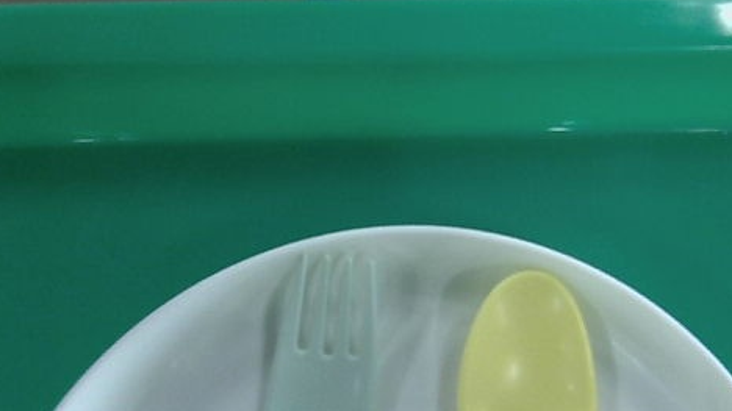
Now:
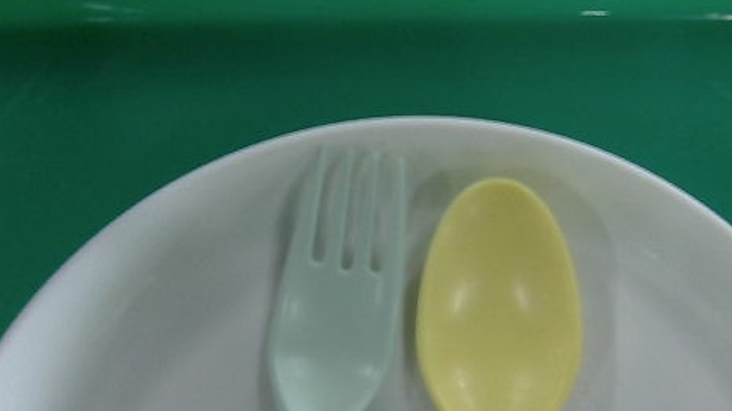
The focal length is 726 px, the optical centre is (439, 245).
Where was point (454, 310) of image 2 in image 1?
[488, 384]
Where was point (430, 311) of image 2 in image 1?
[468, 385]
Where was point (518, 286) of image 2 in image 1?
[542, 363]
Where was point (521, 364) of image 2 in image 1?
out of view
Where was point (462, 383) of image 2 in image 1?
out of view
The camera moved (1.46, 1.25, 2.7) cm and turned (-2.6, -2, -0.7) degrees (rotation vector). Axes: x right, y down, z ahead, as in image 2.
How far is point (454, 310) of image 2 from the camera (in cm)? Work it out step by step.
In image 1: (488, 384)
Lens distortion: small
Corrected for the turn = (488, 384) rotated by (2.6, 2, 0.7) degrees = (512, 351)
Parallax in x = 512 − 454 = 58 px
Pixels from centre = 512 − 439 = 73 px
Depth = (focal length × move right − pixels from centre × move ahead) / parallax = (726 × 1.46 − 73 × 2.7) / 58 = (1059.96 − 197.1) / 58 = 862.86 / 58 = 14.9 cm
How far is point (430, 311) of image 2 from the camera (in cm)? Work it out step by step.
In image 1: (468, 385)
Lens distortion: small
Corrected for the turn = (468, 385) rotated by (2.6, 2, 0.7) degrees = (492, 352)
Parallax in x = 492 − 430 = 62 px
Pixels from centre = 492 − 439 = 53 px
Depth = (focal length × move right − pixels from centre × move ahead) / parallax = (726 × 1.46 − 53 × 2.7) / 62 = (1059.96 − 143.1) / 62 = 916.86 / 62 = 14.8 cm
